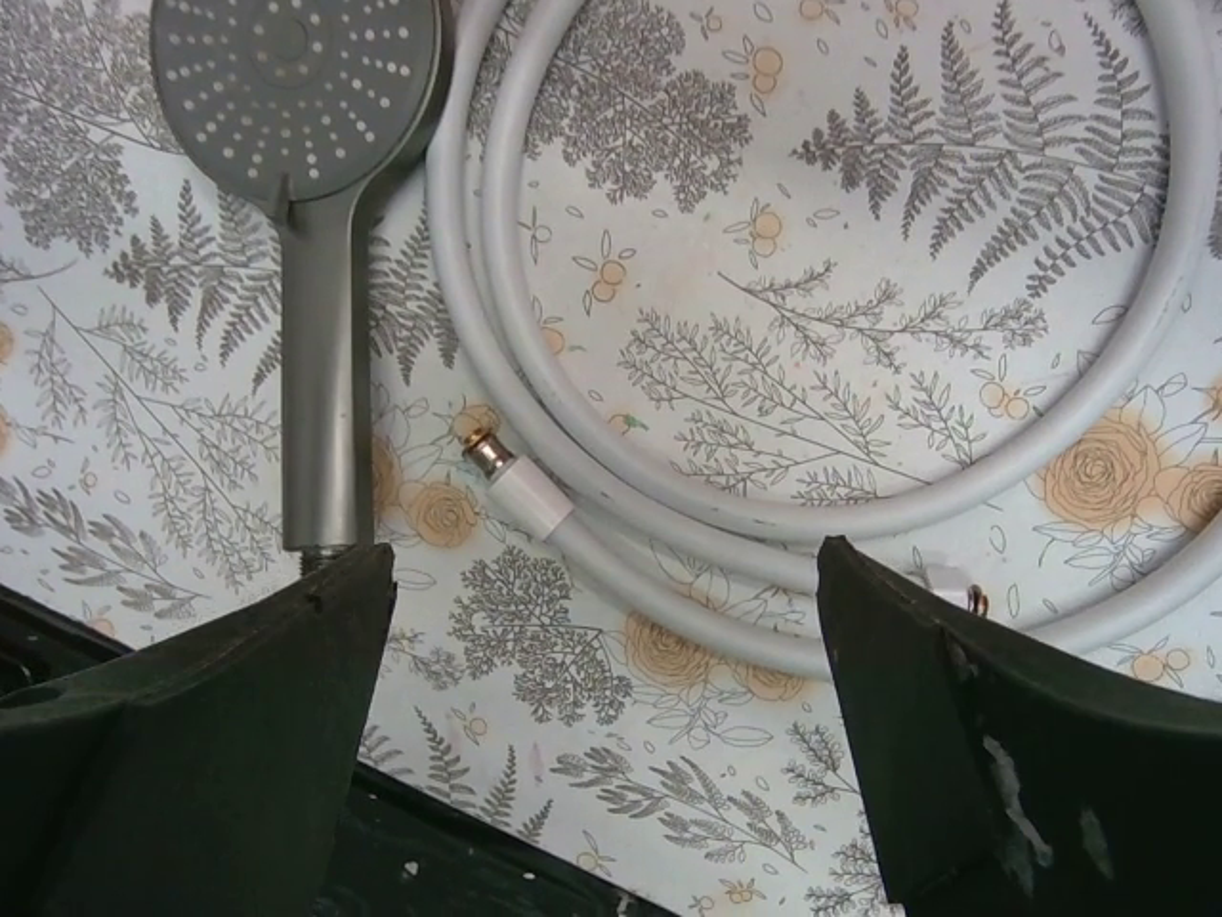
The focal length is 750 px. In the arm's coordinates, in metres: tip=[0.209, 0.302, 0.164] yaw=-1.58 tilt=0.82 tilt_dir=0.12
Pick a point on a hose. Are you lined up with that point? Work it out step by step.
Hose: pixel (718, 526)
Spot straight below the gripper: (657, 495)
Offset right in the image ~ 0.023 m
Offset up in the image ~ -0.012 m
Image right, in the arm's axes = (cos(yaw), sin(yaw)) = (cos(-1.58), sin(-1.58)) = (-0.009, -1.000)
Image up, in the arm's axes = (-sin(yaw), cos(yaw)) = (1.000, -0.009)
Move = offset right * image right + offset up * image up = 0.023 * (-0.009, -1.000) + (-0.012) * (1.000, -0.009) = (-0.012, -0.023) m
New position = tip + move = (0.209, 0.302) + (-0.012, -0.023) = (0.197, 0.279) m
Length of the move = sqrt((-0.012)**2 + (-0.023)**2) = 0.026 m
Lined up (within 0.02 m)? 0.026 >= 0.02, so no
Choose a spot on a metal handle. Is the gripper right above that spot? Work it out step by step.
Metal handle: pixel (325, 348)
Spot straight below the gripper: (657, 495)
Offset right in the image ~ -0.119 m
Offset up in the image ~ 0.054 m
Image right, in the arm's axes = (cos(yaw), sin(yaw)) = (cos(-1.58), sin(-1.58)) = (-0.009, -1.000)
Image up, in the arm's axes = (-sin(yaw), cos(yaw)) = (1.000, -0.009)
Move = offset right * image right + offset up * image up = -0.119 * (-0.009, -1.000) + 0.054 * (1.000, -0.009) = (0.055, 0.119) m
New position = tip + move = (0.209, 0.302) + (0.055, 0.119) = (0.264, 0.421) m
Length of the move = sqrt(0.055**2 + 0.119**2) = 0.131 m
Lined up (within 0.02 m)? 0.131 >= 0.02, so no
